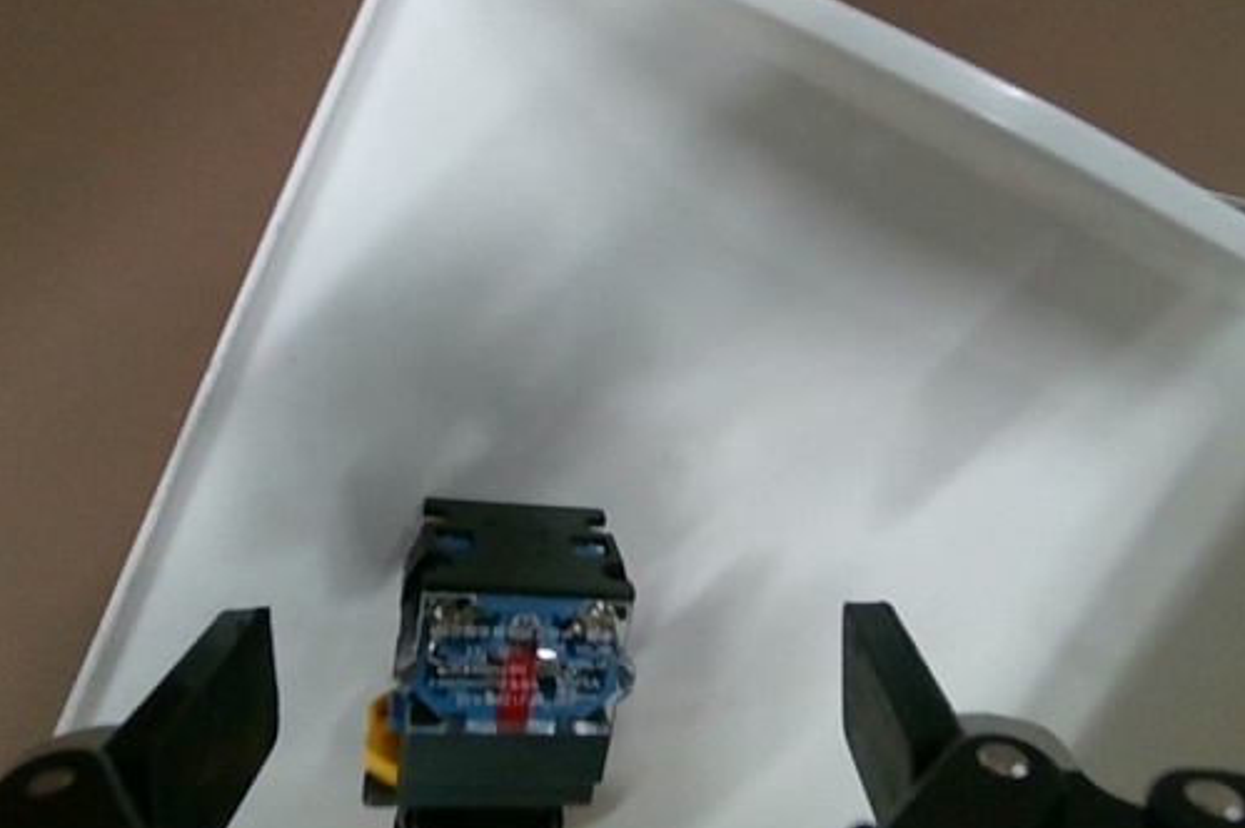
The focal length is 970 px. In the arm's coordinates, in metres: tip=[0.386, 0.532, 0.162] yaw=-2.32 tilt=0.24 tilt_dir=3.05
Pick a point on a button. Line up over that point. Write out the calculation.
Button: pixel (515, 667)
Going straight down, the gripper lands at: (558, 622)
Gap right in the picture ≈ -0.008 m
Gap up in the picture ≈ 0.007 m (as if seen from straight overhead; perspective puts the point's pixel below the landing spot)
Picture right, in the arm's axes = (cos(yaw), sin(yaw)) = (cos(-2.32), sin(-2.32)) = (-0.681, -0.732)
Picture up, in the arm's axes = (-sin(yaw), cos(yaw)) = (0.732, -0.681)
Move = gap right * picture right + gap up * picture up = -0.008 * (-0.681, -0.732) + 0.007 * (0.732, -0.681) = (0.011, 0.001) m
New position = tip + move = (0.386, 0.532) + (0.011, 0.001) = (0.397, 0.533) m
Distance to move = sqrt(0.011^2 + 0.001^2) = 0.011 m
Lined up already (within 0.02 m)? 0.011 < 0.02, so yes
